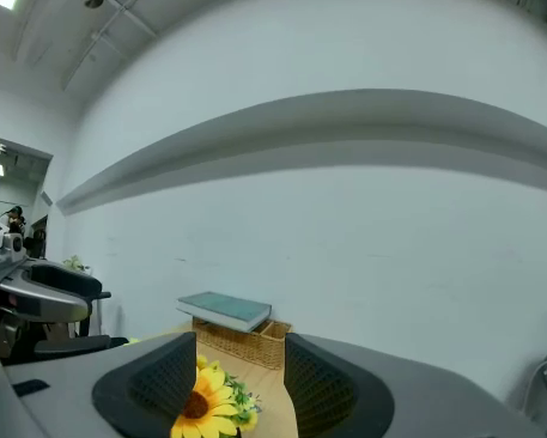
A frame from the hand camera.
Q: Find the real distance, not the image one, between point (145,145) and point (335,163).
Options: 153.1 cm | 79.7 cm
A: 79.7 cm
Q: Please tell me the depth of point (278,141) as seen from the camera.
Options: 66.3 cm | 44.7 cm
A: 66.3 cm
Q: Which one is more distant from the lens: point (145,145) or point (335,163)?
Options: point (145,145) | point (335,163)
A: point (145,145)
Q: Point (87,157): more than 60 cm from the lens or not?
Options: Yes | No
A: Yes
